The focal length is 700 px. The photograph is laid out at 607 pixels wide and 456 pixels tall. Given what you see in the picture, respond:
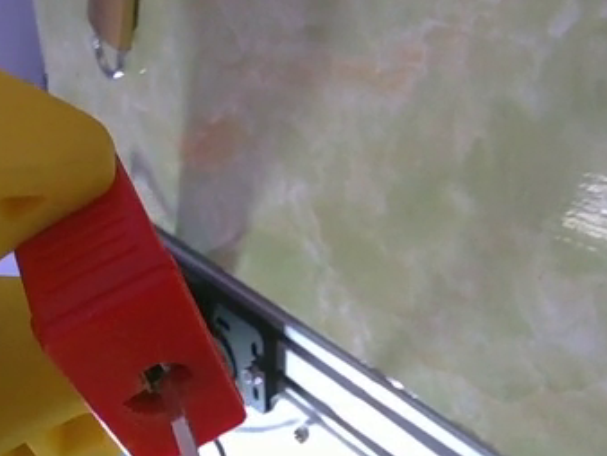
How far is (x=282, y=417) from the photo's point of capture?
0.459m

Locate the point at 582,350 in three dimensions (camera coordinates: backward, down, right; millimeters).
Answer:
(-264, 46, 103)

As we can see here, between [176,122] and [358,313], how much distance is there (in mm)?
181

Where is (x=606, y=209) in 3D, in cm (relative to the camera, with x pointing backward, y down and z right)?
(-24.4, -0.6, 10.1)

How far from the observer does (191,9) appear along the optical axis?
0.404 meters

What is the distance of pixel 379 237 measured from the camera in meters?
0.334

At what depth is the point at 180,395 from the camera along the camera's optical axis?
10.2 cm

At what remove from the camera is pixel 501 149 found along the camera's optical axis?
269 millimetres

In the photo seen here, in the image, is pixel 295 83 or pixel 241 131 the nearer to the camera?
pixel 295 83

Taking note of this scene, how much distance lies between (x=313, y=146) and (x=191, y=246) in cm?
16.7

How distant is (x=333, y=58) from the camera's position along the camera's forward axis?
32.6 centimetres

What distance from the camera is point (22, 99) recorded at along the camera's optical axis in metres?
0.103

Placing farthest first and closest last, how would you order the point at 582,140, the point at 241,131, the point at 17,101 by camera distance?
the point at 241,131 > the point at 582,140 > the point at 17,101

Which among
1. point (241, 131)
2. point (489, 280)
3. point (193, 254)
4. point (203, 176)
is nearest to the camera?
point (489, 280)

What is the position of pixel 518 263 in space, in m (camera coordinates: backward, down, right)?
(-0.277, 0.014, 0.082)

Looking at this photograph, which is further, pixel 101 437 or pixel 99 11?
pixel 99 11

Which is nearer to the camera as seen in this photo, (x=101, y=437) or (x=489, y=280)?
(x=101, y=437)

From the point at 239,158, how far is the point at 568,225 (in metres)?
0.205

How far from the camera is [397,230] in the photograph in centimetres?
32.4

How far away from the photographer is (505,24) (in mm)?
255

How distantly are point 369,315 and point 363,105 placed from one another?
0.346 feet

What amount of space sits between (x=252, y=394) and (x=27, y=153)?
0.384 metres

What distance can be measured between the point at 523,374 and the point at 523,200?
74mm
